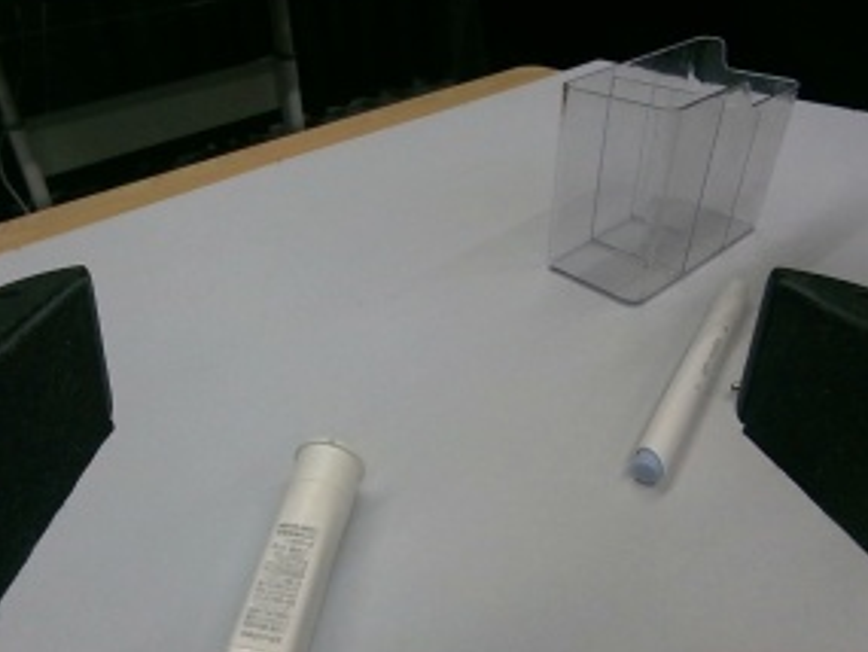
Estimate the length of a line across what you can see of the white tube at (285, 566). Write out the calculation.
Actual span ~ 2.2 cm
Edges: (262, 558), (328, 582)
Span in the image = sqrt((328 - 262)**2 + (582 - 558)**2) = 70 px
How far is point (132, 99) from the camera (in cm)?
175.8
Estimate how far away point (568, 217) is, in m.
0.347
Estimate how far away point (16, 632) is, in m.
0.215
